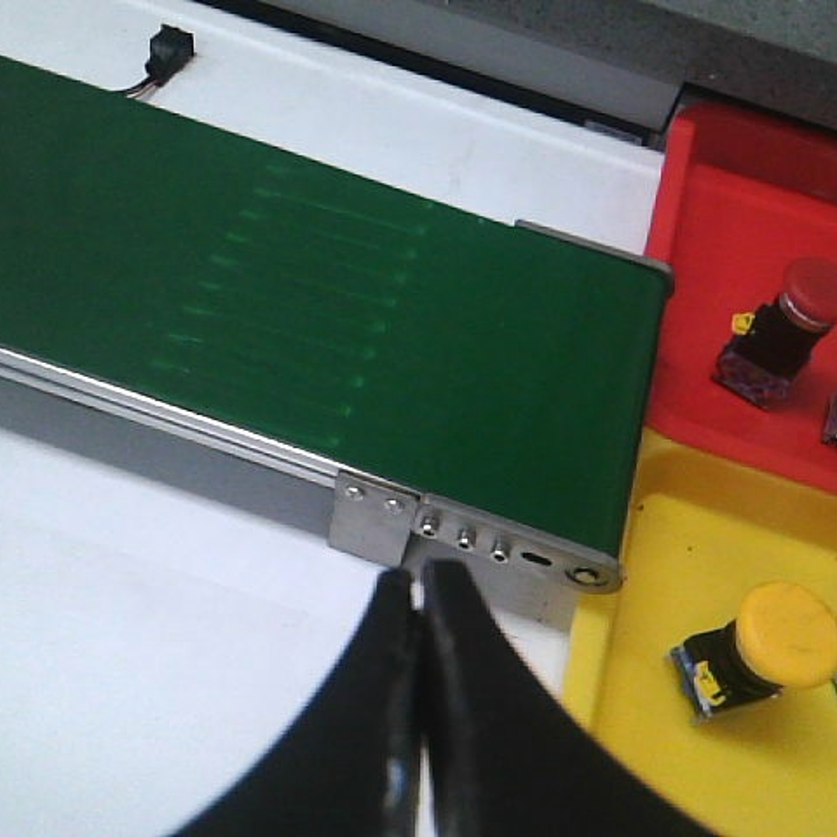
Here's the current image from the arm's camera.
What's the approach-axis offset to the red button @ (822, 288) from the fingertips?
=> 0.286 metres
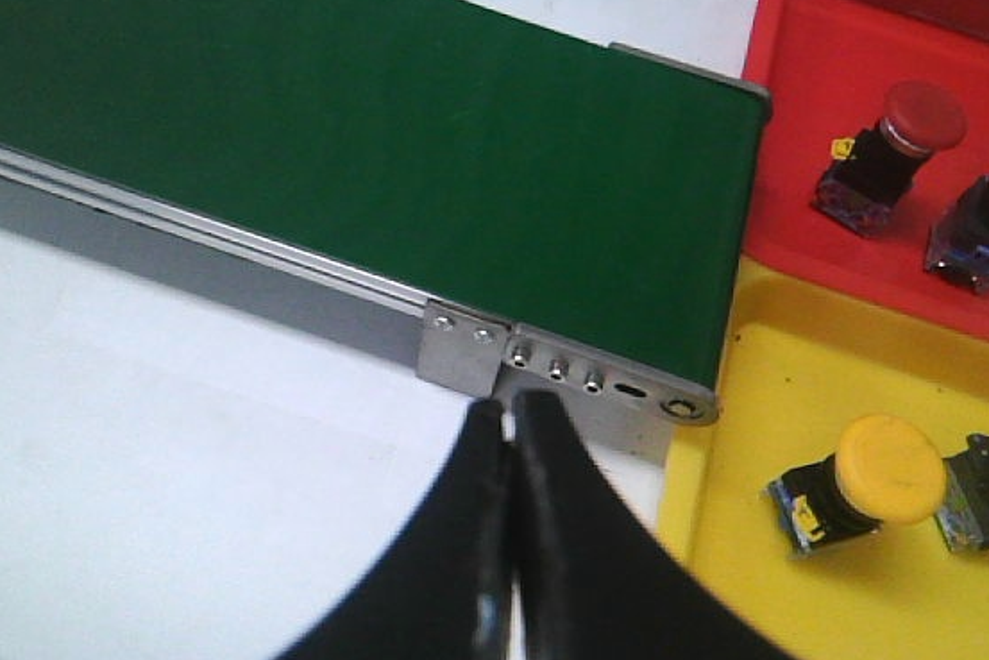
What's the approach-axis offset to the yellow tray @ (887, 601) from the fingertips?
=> 0.177 metres
